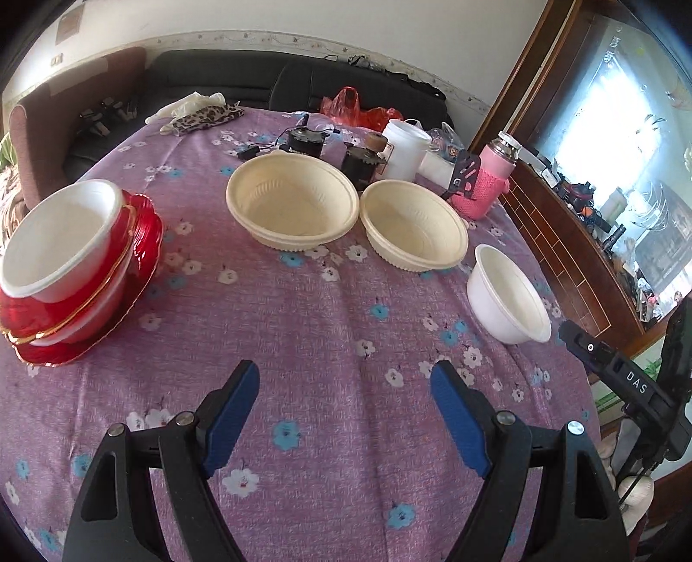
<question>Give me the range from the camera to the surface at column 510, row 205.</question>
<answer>109.4 cm.</answer>
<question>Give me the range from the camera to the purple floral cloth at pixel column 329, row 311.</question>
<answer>25.2 cm.</answer>
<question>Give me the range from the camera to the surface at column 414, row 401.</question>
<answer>22.5 cm.</answer>
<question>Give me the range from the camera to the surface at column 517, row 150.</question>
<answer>35.8 cm.</answer>
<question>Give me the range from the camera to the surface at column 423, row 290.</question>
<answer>31.1 cm.</answer>
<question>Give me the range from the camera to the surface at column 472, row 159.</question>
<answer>38.1 cm.</answer>
